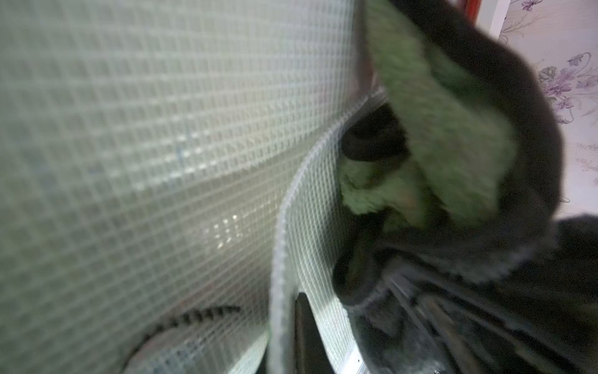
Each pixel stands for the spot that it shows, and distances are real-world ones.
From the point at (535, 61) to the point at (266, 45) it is 638 mm.
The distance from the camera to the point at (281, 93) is 62 mm.
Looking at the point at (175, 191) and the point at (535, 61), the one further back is the point at (535, 61).
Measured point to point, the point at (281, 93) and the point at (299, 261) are 71 mm apart.
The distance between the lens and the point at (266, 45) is 54 mm.
